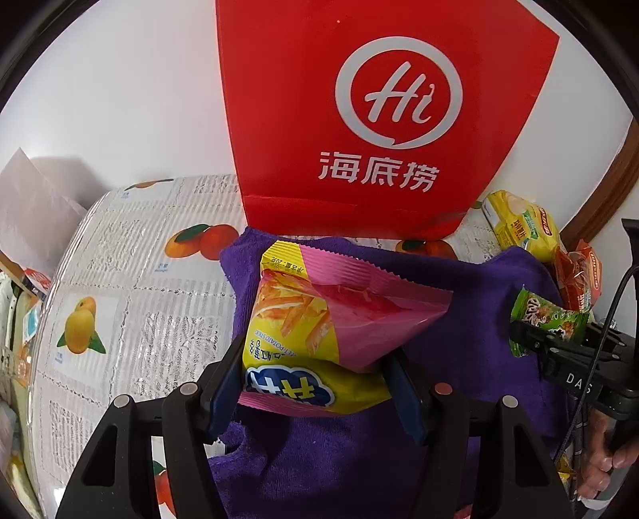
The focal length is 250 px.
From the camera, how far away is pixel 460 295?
208mm

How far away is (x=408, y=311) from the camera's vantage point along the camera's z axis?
87mm

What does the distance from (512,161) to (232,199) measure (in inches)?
15.90

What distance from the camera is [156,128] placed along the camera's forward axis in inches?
8.56

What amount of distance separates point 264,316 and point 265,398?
42 mm

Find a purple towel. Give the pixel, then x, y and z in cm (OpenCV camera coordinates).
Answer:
(459, 351), at (12.9, 6.6, 18.4)

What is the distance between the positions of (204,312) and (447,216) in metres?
0.241

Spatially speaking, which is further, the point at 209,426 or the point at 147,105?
the point at 147,105

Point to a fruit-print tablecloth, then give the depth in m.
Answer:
(120, 280), 0.198 m

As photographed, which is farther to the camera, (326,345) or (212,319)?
(212,319)

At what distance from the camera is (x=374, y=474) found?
0.129 m

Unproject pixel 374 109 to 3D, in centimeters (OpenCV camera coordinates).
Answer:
(3.7, -10.4, 12.4)

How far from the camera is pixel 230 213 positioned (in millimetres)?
257

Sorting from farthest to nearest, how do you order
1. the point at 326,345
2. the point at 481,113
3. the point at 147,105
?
the point at 147,105 → the point at 481,113 → the point at 326,345

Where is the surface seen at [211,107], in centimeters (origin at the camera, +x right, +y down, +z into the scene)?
(-11.7, -19.1, 21.0)

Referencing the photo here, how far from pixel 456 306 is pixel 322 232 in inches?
5.86

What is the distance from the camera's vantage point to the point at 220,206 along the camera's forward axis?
26.2 centimetres

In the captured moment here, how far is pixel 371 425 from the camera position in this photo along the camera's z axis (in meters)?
0.149

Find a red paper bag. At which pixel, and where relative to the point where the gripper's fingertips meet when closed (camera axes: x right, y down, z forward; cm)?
(383, 116), offset (4.4, -13.7, -0.3)

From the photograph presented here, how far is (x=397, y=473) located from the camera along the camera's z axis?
0.424 feet
